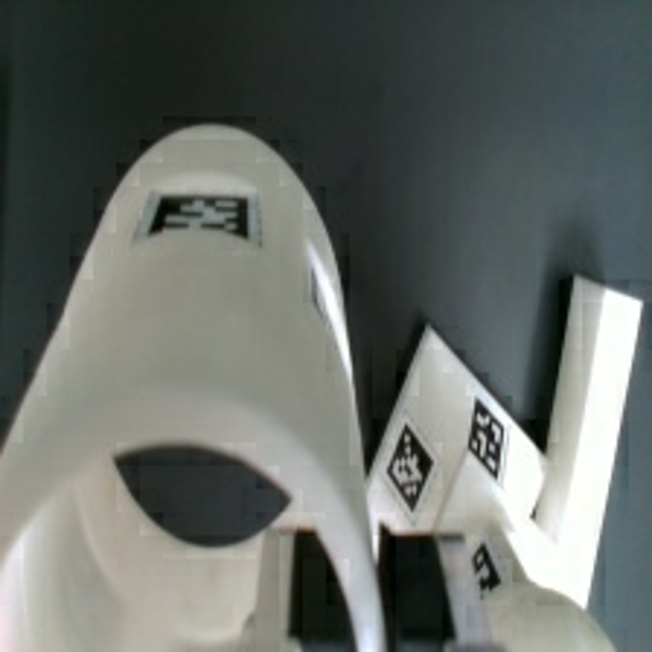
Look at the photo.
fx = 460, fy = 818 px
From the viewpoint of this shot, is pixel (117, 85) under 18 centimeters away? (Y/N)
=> N
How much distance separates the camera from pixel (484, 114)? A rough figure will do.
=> ~26 centimeters
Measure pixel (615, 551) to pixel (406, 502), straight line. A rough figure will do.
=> ~14 centimeters
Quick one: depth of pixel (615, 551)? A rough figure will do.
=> ~29 centimeters
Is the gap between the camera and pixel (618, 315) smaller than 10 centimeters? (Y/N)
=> N
